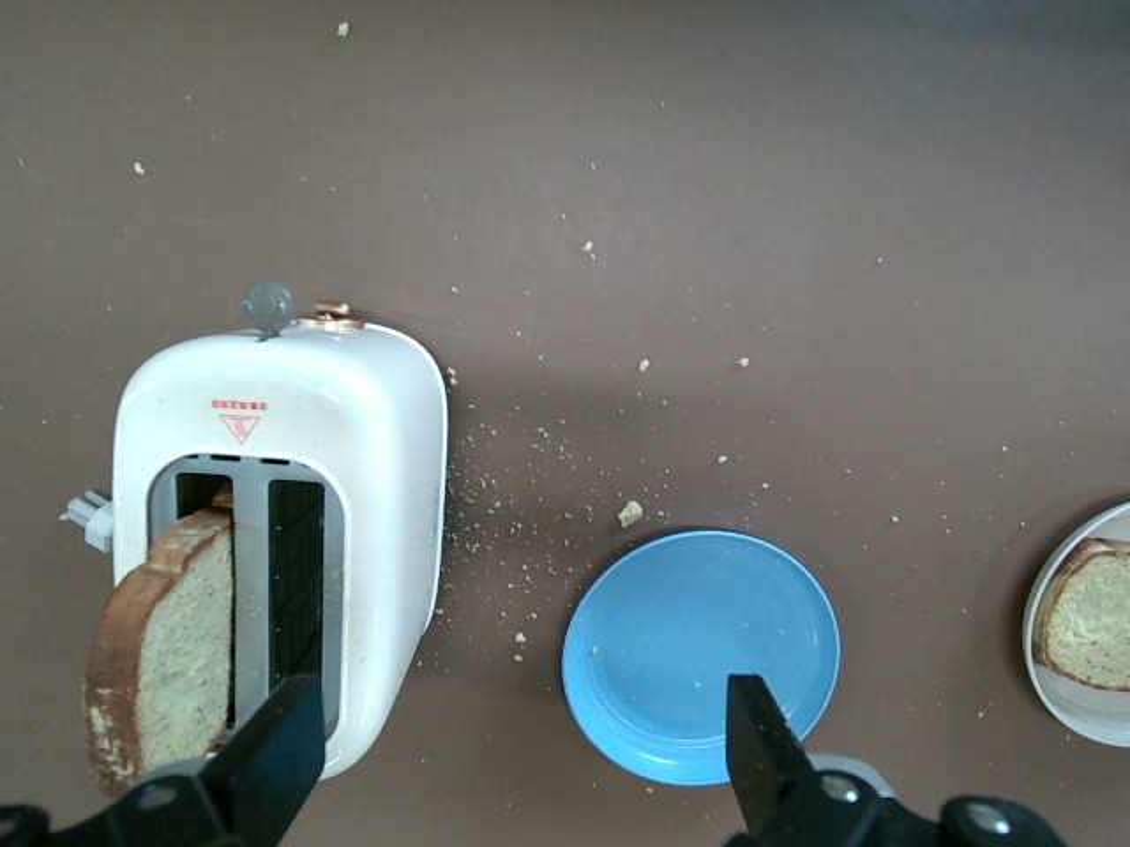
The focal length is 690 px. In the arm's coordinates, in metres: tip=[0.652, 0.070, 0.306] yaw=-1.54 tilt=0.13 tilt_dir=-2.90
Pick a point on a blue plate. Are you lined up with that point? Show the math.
Blue plate: pixel (700, 607)
Spot straight below the gripper: (543, 425)
Offset right in the picture ≈ 0.110 m
Offset up in the picture ≈ -0.136 m
Picture right, in the arm's axes = (cos(yaw), sin(yaw)) = (cos(-1.54), sin(-1.54)) = (0.031, -1.000)
Picture up, in the arm's axes = (-sin(yaw), cos(yaw)) = (1.000, 0.031)
Move = offset right × picture right + offset up × picture up = 0.110 × (0.031, -1.000) + (-0.136) × (1.000, 0.031) = (-0.133, -0.114) m
Target = tip + move = (0.652, 0.070) + (-0.133, -0.114) = (0.519, -0.044) m
Distance to move = √((-0.133)² + (-0.114)²) = 0.175 m
Lined up (within 0.02 m)? 0.175 ≥ 0.02, so no
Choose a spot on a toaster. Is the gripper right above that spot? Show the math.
Toaster: pixel (315, 415)
Spot straight below the gripper: (543, 425)
Offset right in the picture ≈ -0.098 m
Offset up in the picture ≈ 0.040 m
Picture right, in the arm's axes = (cos(yaw), sin(yaw)) = (cos(-1.54), sin(-1.54)) = (0.031, -1.000)
Picture up, in the arm's axes = (-sin(yaw), cos(yaw)) = (1.000, 0.031)
Move = offset right × picture right + offset up × picture up = -0.098 × (0.031, -1.000) + 0.040 × (1.000, 0.031) = (0.037, 0.099) m
Target = tip + move = (0.652, 0.070) + (0.037, 0.099) = (0.689, 0.169) m
Distance to move = √(0.037² + 0.099²) = 0.106 m
Lined up (within 0.02 m)? 0.106 ≥ 0.02, so no
